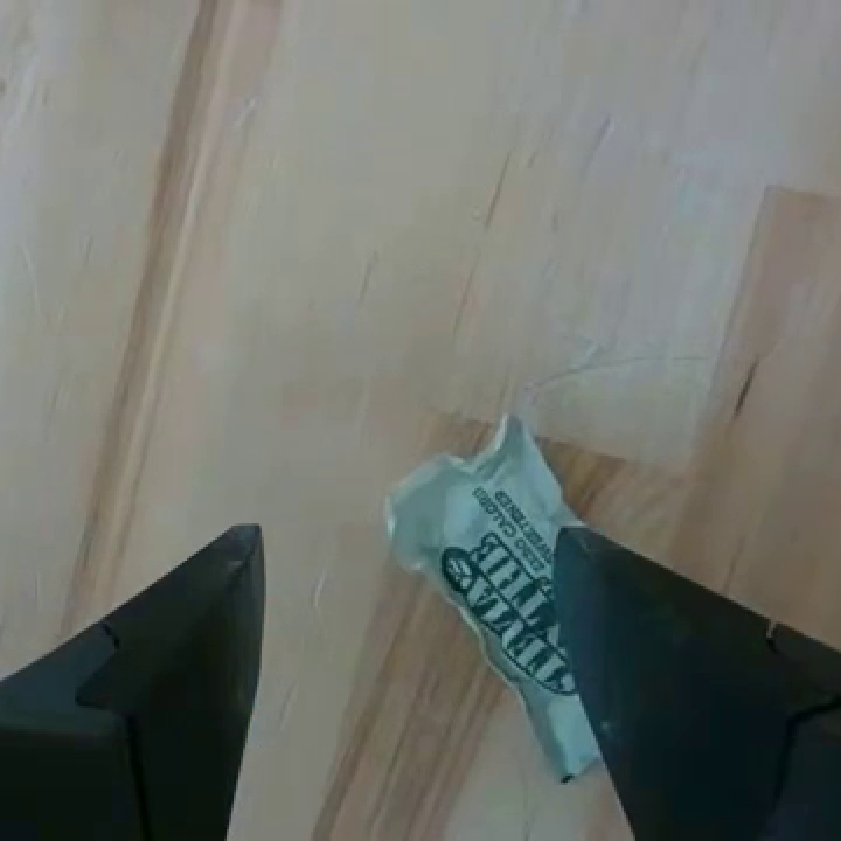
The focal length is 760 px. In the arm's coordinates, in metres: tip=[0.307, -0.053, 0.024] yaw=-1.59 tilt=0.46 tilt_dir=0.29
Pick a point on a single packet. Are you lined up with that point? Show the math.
Single packet: pixel (508, 613)
Spot straight below the gripper: (420, 548)
Offset right in the picture ≈ 0.014 m
Offset up in the picture ≈ -0.011 m
Picture right, in the arm's axes = (cos(yaw), sin(yaw)) = (cos(-1.59), sin(-1.59)) = (-0.019, -1.000)
Picture up, in the arm's axes = (-sin(yaw), cos(yaw)) = (1.000, -0.019)
Move = offset right × picture right + offset up × picture up = 0.014 × (-0.019, -1.000) + (-0.011) × (1.000, -0.019) = (-0.011, -0.014) m
New position = tip + move = (0.307, -0.053) + (-0.011, -0.014) = (0.296, -0.067) m
Distance to move = √((-0.011)² + (-0.014)²) = 0.018 m
Lined up (within 0.02 m)? 0.018 < 0.02, so yes
